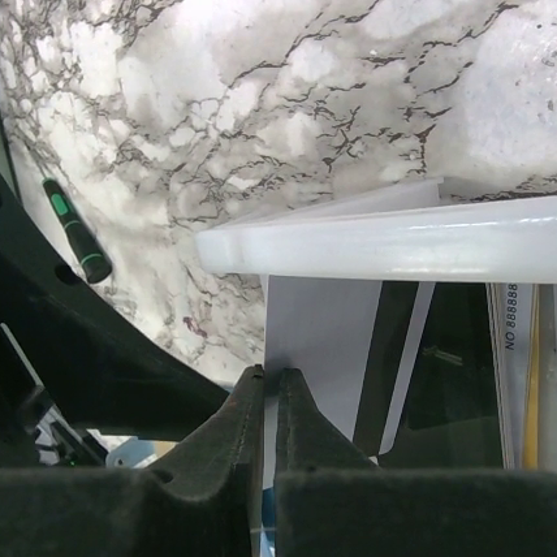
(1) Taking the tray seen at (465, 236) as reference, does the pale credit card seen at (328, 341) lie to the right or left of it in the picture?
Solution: left
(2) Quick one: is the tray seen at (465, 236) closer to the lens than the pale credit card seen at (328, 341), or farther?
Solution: closer
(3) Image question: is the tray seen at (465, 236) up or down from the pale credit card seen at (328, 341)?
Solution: up
